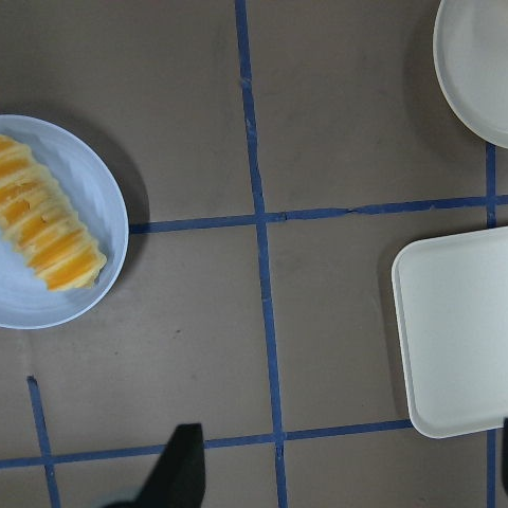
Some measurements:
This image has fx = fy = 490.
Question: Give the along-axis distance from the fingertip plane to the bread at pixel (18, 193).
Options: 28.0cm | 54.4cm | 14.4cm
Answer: 28.0cm

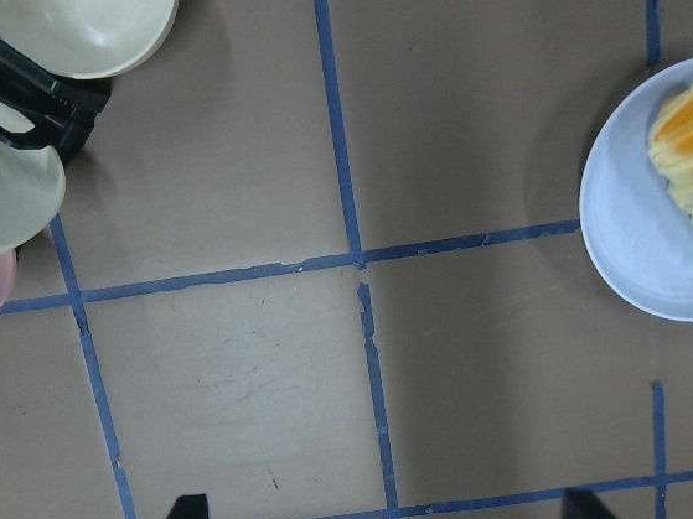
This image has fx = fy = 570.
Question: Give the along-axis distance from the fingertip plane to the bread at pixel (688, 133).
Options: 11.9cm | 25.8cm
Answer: 25.8cm

